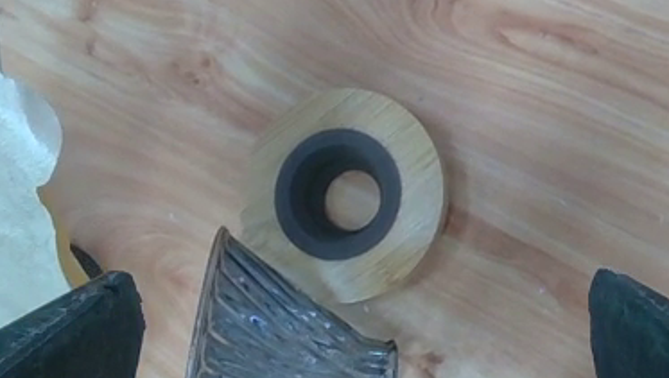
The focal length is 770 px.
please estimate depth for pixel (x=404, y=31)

38.0 centimeters

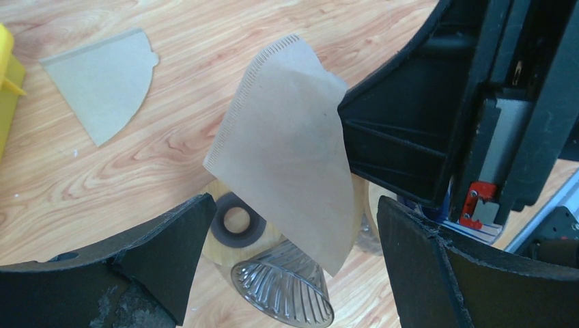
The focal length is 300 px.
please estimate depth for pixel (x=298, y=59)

14.7 centimeters

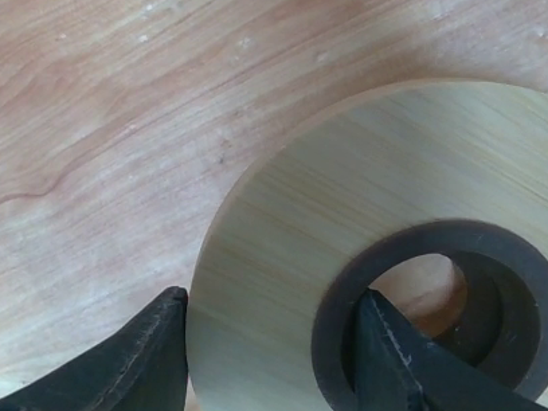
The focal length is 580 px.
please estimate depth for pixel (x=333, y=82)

16.0 centimeters

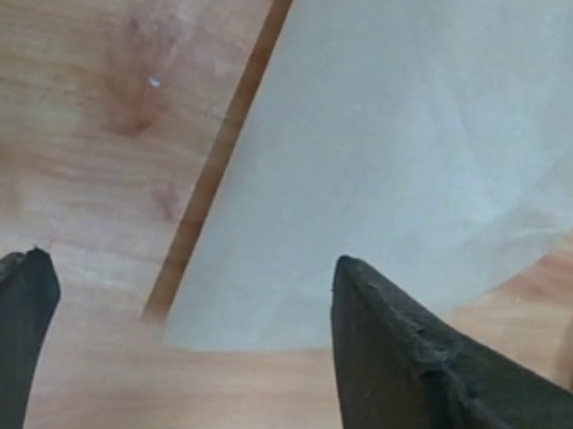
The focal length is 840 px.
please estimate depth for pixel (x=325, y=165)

18.0 centimeters

